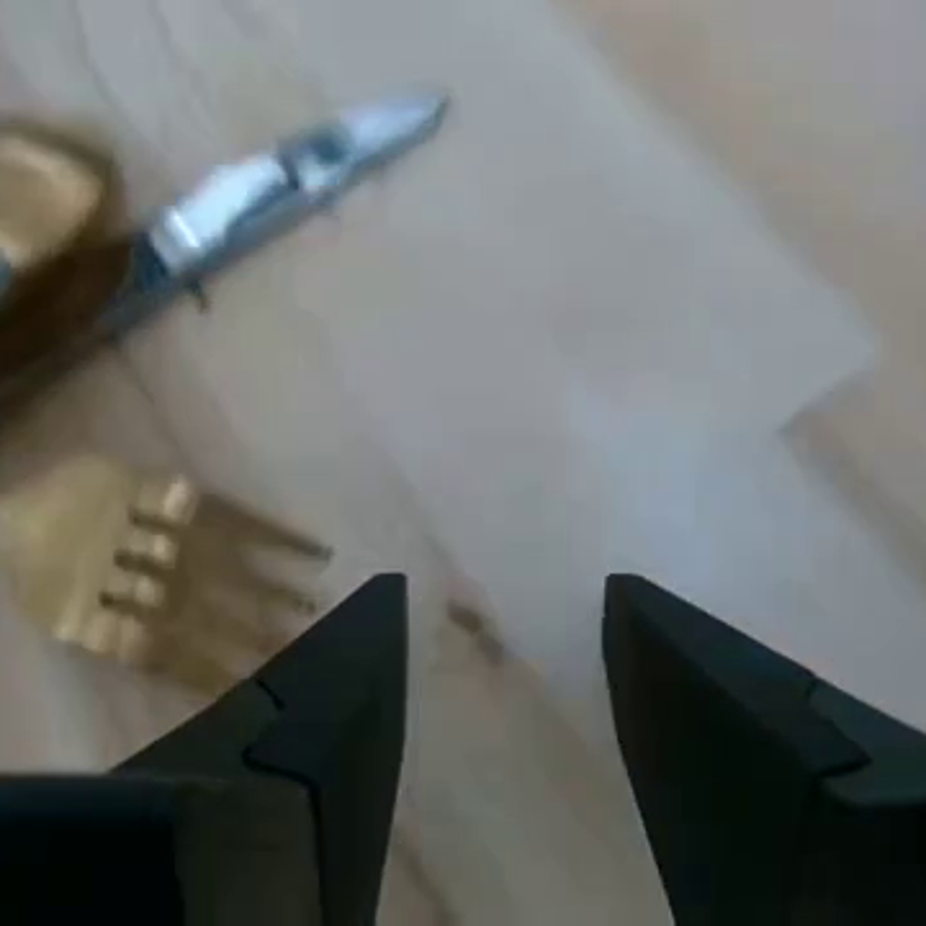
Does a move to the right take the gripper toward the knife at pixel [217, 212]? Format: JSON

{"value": false}

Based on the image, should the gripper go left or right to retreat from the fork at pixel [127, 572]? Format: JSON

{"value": "right"}

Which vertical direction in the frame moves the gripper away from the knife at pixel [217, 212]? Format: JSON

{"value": "down"}

